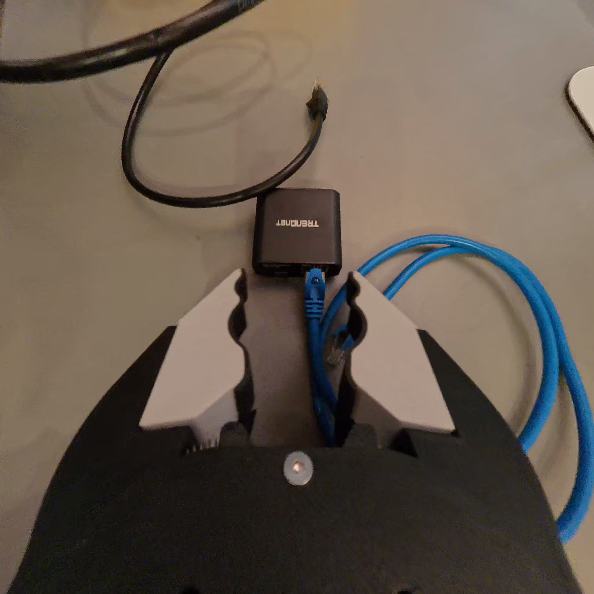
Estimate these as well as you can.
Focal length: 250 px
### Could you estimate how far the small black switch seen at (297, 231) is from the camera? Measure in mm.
149

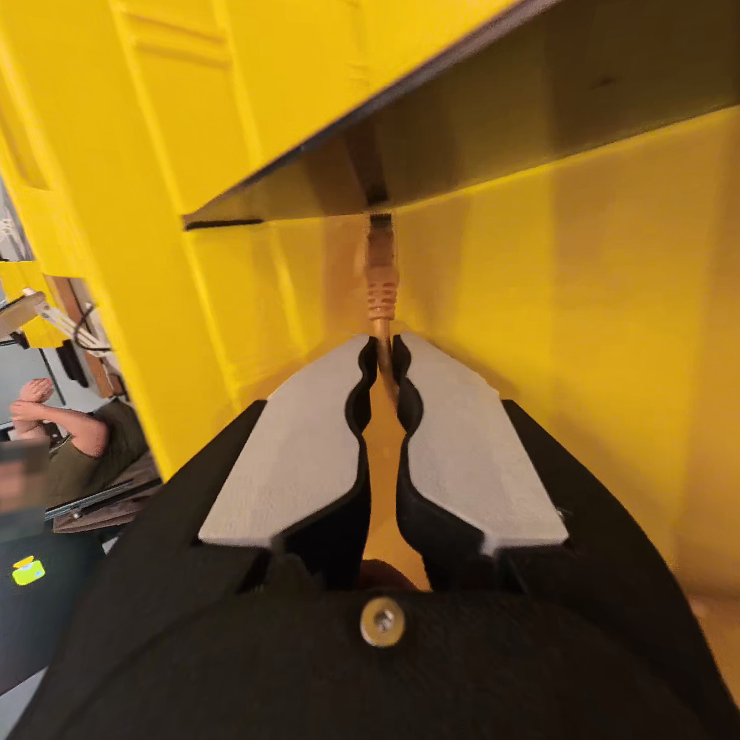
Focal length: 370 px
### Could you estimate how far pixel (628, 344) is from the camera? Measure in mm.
98

